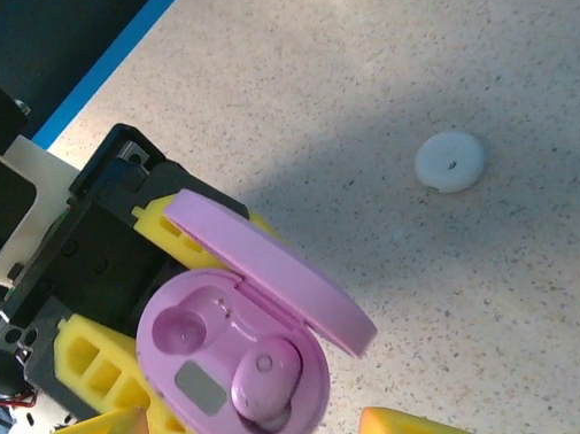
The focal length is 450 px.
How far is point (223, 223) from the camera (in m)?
0.095
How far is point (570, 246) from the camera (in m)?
0.298
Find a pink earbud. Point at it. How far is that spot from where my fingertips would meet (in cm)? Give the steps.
Where the fingertips would meet: pixel (252, 431), depth ≈ 9.3 cm
Pink earbud: pixel (265, 380), depth ≈ 11.2 cm
Ahead = object depth - fingertip depth = 11.2 - 9.3 = 1.9 cm
Right of the fingertips ≈ 0.4 cm
Down from the fingertips ≈ -0.6 cm
Distance = √(ahead² + right² + down²) = √(1.9² + 0.4² + (-0.6)²) = 2.0 cm
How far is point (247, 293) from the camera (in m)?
0.126
